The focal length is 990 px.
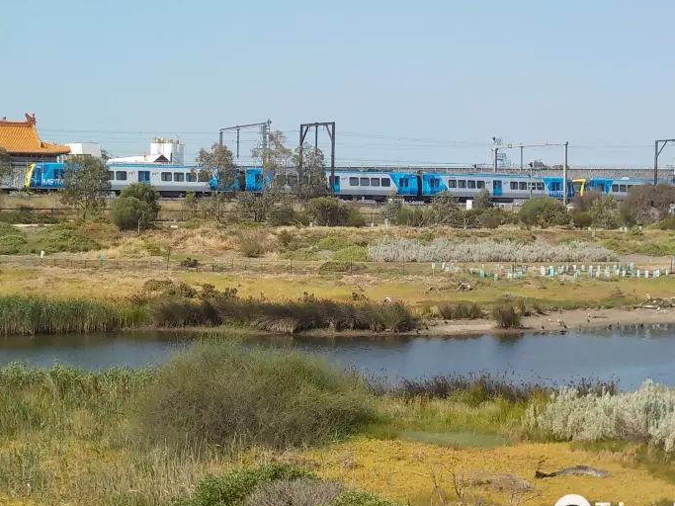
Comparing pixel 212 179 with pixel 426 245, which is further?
pixel 212 179

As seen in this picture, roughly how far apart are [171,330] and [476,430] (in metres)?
15.1

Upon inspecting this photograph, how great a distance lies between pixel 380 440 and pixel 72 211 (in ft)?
152

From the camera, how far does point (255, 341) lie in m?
25.7

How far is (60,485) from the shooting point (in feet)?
33.1

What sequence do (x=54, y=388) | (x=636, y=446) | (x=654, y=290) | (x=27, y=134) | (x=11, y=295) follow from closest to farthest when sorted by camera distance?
(x=636, y=446) → (x=54, y=388) → (x=11, y=295) → (x=654, y=290) → (x=27, y=134)

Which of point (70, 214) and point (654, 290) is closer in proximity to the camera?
point (654, 290)

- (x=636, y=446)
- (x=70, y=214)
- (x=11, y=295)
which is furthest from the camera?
(x=70, y=214)

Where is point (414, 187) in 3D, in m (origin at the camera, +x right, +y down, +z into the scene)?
(5.69, -4.85, 72.84)

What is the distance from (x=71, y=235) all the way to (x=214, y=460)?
3484 centimetres

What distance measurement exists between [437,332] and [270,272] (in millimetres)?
10982

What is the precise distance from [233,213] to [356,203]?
26.7ft

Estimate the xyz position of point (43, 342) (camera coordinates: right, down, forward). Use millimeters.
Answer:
(-7685, 2342, 25735)

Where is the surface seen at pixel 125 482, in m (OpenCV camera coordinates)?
(-2.15, 2.33, 9.95)

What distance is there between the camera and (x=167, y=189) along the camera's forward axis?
222 feet

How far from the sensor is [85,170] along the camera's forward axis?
55564 millimetres

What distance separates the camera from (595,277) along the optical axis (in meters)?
39.3

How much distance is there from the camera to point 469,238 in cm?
4906

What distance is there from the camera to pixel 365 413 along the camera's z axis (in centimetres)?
1426

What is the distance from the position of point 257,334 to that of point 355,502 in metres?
20.0

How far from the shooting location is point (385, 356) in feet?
81.1

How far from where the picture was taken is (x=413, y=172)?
7560 cm
